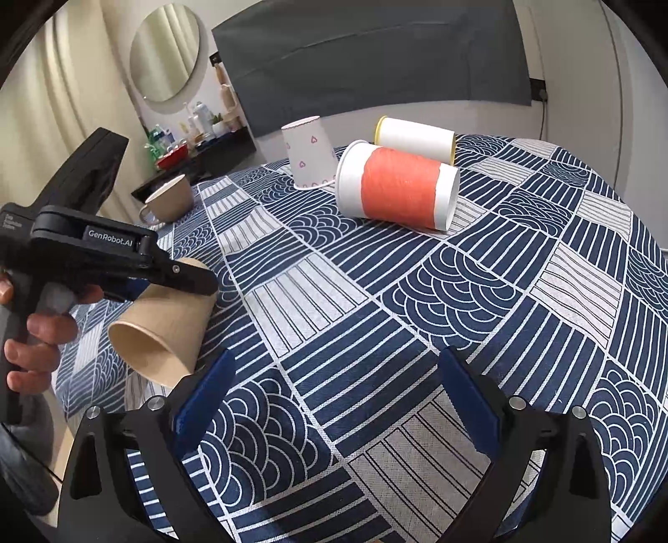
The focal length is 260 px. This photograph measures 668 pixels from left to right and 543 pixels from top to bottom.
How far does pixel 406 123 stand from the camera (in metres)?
0.26

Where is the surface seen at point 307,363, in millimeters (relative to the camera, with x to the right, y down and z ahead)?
(-15, 50, 147)

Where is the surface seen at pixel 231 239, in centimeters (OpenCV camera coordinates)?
(-12.1, -4.6, 28.8)

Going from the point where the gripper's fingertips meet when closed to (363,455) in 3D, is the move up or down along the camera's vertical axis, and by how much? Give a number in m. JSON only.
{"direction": "down", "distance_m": 0.047}

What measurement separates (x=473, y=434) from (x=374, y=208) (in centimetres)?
17.3

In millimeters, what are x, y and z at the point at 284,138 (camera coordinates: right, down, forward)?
(-63, -184, 298)

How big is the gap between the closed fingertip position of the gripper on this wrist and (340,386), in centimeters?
2.2

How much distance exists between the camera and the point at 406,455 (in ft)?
0.31

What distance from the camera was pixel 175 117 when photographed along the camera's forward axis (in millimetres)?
953

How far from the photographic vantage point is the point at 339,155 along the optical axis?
0.41m

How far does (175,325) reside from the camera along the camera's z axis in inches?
5.38

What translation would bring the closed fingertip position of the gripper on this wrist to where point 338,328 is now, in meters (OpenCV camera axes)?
(0.002, -0.006, 0.031)

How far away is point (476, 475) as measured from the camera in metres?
0.08

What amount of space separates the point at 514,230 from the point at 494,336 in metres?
0.11

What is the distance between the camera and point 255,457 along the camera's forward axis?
0.359ft

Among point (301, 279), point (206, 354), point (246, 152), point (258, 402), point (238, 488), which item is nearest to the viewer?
point (238, 488)

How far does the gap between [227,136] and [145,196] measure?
614 millimetres

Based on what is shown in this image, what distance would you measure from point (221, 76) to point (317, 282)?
3.866ft

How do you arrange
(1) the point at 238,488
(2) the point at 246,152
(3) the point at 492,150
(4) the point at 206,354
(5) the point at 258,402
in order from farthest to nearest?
(2) the point at 246,152 > (3) the point at 492,150 > (4) the point at 206,354 > (5) the point at 258,402 > (1) the point at 238,488

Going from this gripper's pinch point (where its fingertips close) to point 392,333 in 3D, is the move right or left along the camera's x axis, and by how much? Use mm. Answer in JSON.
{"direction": "right", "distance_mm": 34}

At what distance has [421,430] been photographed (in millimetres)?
102

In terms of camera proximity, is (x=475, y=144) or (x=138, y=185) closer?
(x=475, y=144)

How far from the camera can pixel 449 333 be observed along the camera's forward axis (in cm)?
13.5

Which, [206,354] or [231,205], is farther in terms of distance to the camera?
[231,205]

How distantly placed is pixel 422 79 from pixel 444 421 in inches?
37.91

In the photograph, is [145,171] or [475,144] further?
[145,171]

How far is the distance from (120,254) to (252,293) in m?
0.12
